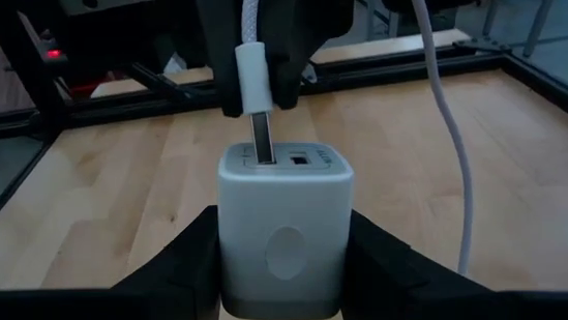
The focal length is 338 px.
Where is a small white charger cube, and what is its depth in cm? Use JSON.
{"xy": [285, 239], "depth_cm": 7.9}
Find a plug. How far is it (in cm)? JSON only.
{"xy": [264, 139], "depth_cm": 8.5}
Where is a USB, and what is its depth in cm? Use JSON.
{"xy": [257, 68], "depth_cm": 8.3}
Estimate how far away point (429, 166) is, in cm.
37.3
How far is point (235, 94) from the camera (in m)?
0.09
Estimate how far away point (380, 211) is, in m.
0.33
